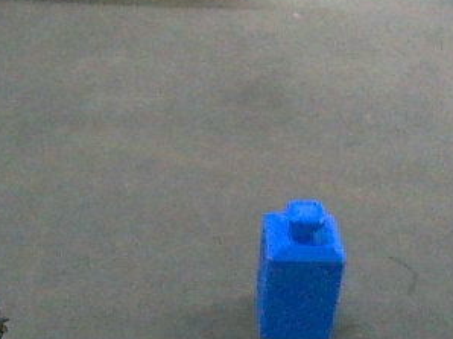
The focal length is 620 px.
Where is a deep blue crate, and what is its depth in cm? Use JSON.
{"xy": [303, 256], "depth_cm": 35.8}
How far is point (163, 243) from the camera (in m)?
0.48
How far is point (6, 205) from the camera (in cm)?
51.7
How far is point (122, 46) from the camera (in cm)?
87.3
